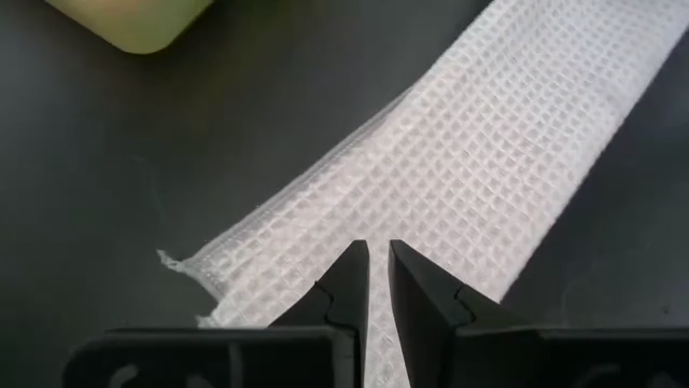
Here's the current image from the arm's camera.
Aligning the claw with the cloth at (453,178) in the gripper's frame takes 4.2 cm to the right and 0.5 cm up.
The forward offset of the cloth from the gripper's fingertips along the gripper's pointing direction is 7.0 cm.
